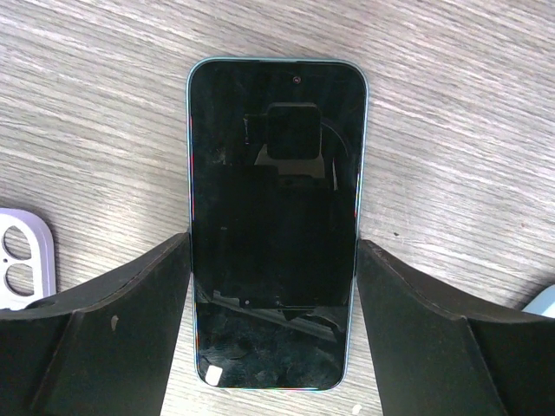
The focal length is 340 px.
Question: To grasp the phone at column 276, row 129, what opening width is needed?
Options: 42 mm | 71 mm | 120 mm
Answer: 71 mm

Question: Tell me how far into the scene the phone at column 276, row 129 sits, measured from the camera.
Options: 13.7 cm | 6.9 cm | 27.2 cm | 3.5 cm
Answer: 13.7 cm

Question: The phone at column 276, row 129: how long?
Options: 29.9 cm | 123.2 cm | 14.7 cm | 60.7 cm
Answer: 14.7 cm

